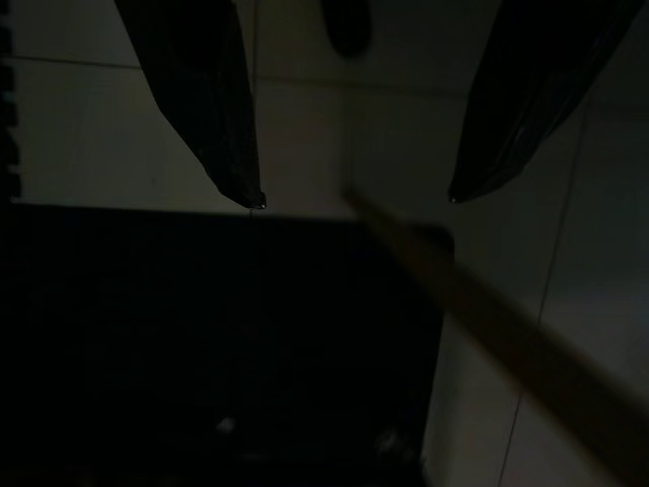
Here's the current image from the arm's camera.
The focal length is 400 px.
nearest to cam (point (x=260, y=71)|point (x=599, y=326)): Point (x=260, y=71).
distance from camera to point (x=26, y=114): 27 in.
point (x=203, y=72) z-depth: 3 in.
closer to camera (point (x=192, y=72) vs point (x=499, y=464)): Point (x=192, y=72).
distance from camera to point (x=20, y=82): 26 in.
